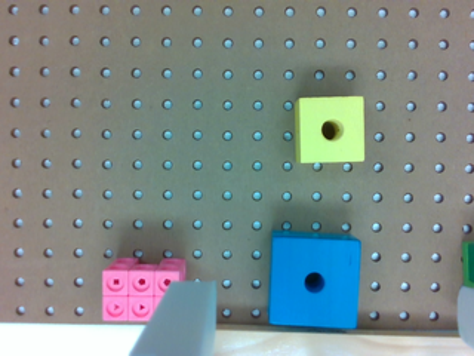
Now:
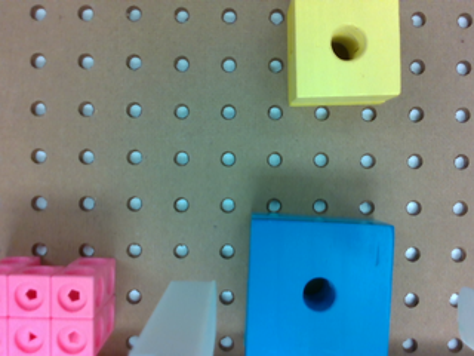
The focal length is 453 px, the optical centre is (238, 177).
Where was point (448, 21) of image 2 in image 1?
[400, 107]
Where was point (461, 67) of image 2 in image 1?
[409, 136]
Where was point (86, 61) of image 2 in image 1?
[167, 134]
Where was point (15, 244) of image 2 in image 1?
[122, 249]
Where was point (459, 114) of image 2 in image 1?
[407, 167]
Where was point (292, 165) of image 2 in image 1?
[298, 199]
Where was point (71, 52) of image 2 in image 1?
[158, 129]
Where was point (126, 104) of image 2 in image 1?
[192, 161]
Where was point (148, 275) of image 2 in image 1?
[206, 269]
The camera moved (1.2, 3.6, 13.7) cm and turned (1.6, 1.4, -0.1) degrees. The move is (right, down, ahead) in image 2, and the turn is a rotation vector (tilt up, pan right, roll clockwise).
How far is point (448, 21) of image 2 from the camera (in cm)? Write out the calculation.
Same point in image 1: (400, 107)
Lens distortion: small
Corrected for the turn = (400, 107) rotated by (-1.6, -1.4, 0.1) degrees = (387, 121)
Disparity in y = 121 − 21 = 100 px
Pixels from centre = 121 − 177 = -56 px
Depth = (focal length × move down − pixels from centre × move ahead) ÷ disparity = (453 × 3.6 − (-56) × 13.7) ÷ 100 = (1630.8 − (-767.2)) ÷ 100 = 2398 ÷ 100 = 24.0 cm
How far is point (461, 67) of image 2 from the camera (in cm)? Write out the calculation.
Same point in image 1: (409, 136)
Lens distortion: small
Corrected for the turn = (409, 136) rotated by (-1.6, -1.4, 0.1) degrees = (396, 149)
Disparity in y = 149 − 67 = 82 px
Pixels from centre = 149 − 177 = -28 px
Depth = (focal length × move down − pixels from centre × move ahead) ÷ disparity = (453 × 3.6 − (-28) × 13.7) ÷ 82 = (1630.8 − (-383.6)) ÷ 82 = 2014.4 ÷ 82 = 24.6 cm
